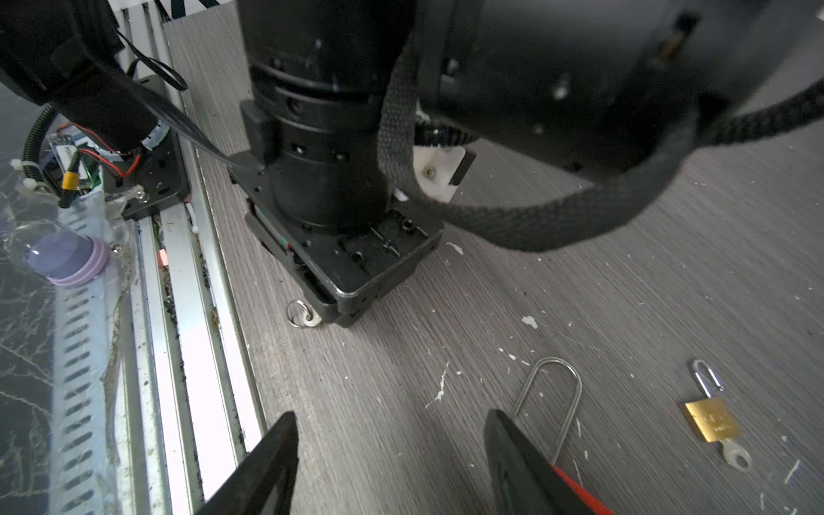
Would a gripper nudging the small brass padlock seen at (x=709, y=418) straight to the image's vertical midline push it right or left?
left

Passing an item from the spot of the small brass padlock seen at (x=709, y=418) to the spot of the small key seen at (x=305, y=315), which image direction does it move: right or left?
left

Suppose a check flags an error unless the small key seen at (x=305, y=315) sits right of the gripper from the camera's view. Would the check pass?
no

